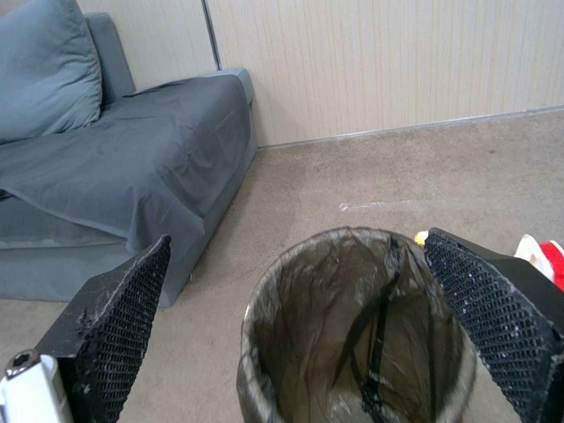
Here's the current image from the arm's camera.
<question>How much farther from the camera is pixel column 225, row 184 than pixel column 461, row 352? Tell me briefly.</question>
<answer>With pixel column 461, row 352 set to zero depth, pixel column 225, row 184 sits at 73.1 centimetres.</answer>
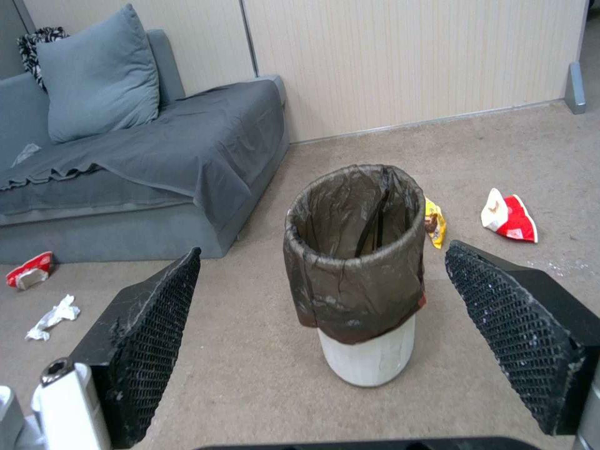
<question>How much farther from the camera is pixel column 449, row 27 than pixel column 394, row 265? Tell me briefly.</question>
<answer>With pixel column 394, row 265 set to zero depth, pixel column 449, row 27 sits at 78.2 centimetres.</answer>
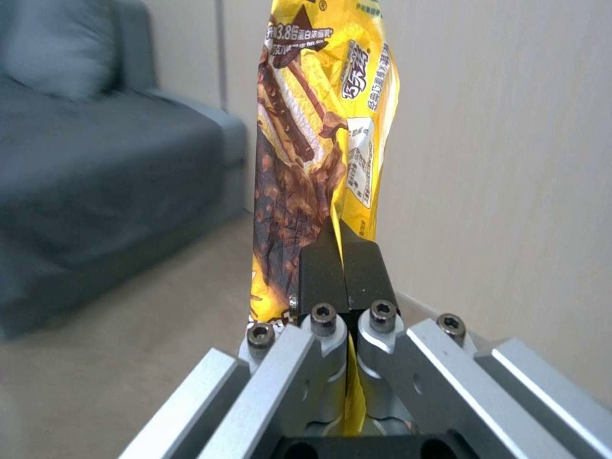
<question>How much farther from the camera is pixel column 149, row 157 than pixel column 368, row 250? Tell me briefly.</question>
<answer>With pixel column 368, row 250 set to zero depth, pixel column 149, row 157 sits at 71.2 centimetres.</answer>
